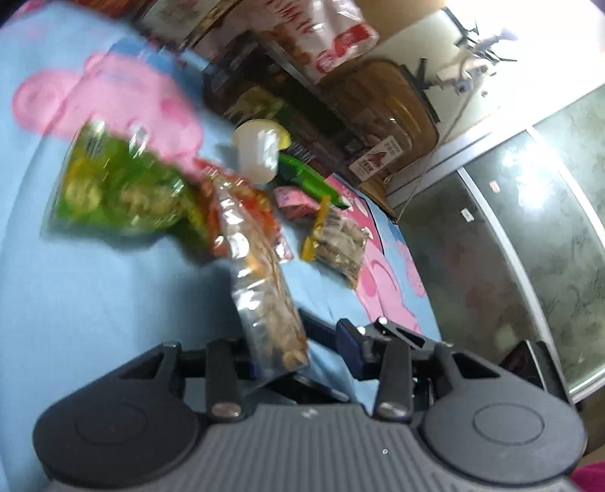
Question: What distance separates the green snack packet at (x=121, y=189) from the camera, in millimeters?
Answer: 109mm.

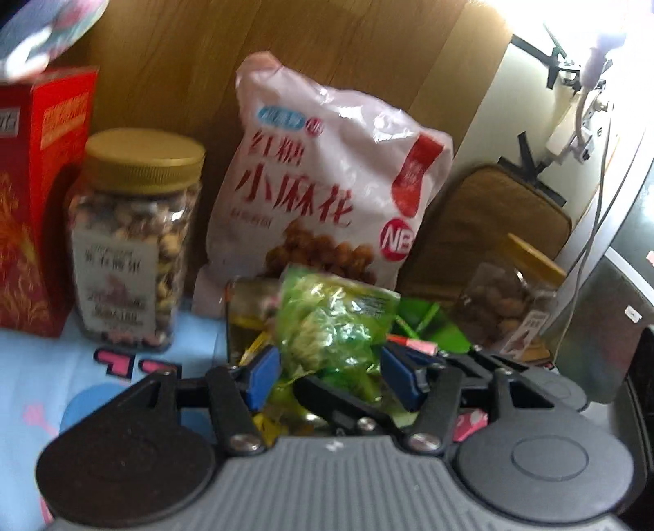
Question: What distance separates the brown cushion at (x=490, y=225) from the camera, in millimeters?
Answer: 375mm.

